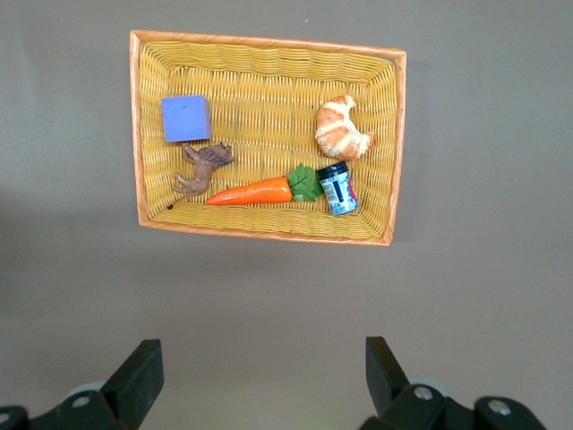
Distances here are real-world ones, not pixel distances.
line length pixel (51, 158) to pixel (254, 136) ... 0.341 metres
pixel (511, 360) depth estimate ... 0.618 metres
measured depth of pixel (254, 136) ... 0.560 metres
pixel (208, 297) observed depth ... 0.604 metres
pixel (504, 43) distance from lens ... 0.532 metres
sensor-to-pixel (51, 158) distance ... 0.570 metres
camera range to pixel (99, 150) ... 0.568 metres
